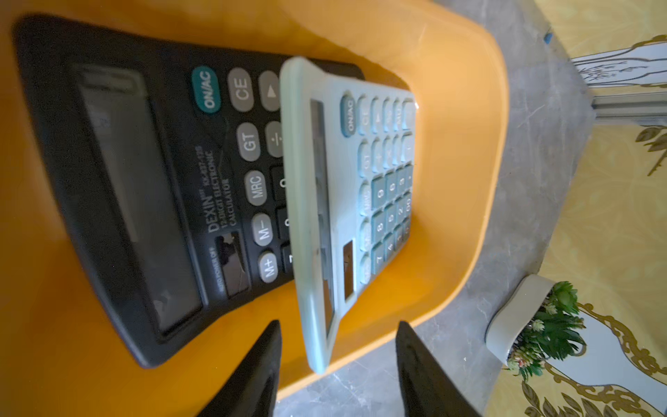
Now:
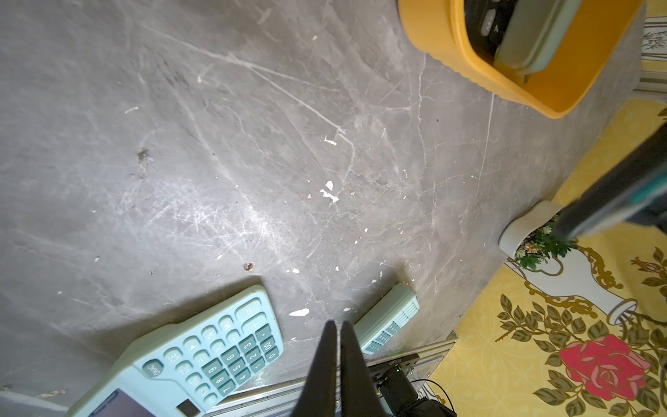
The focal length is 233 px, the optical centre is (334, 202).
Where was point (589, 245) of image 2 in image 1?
[608, 313]
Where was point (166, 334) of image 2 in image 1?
out of view
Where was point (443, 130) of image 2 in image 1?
hidden
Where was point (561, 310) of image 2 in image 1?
[600, 406]
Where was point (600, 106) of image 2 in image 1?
[554, 162]
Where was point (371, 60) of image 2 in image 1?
hidden
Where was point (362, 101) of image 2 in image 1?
hidden
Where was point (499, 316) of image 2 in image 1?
[527, 412]
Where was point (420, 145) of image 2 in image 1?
hidden
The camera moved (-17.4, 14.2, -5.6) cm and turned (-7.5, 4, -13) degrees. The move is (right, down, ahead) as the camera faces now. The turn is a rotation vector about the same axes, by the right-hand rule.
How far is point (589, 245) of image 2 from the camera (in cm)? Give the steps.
Same point in image 1: (608, 313)
Lens distortion: small, but non-square pixels can throw off triangulation
Estimated depth: about 54.4 cm
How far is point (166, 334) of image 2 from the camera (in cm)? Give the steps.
Same point in image 1: out of view, so can't triangulate
Estimated depth: about 19.2 cm
